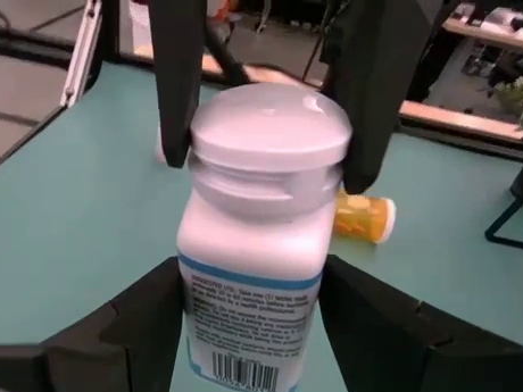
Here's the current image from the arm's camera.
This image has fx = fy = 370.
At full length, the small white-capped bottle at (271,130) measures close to 0.09 meters.
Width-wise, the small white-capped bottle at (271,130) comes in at 0.04 meters.
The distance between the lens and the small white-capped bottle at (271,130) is 0.08 meters.
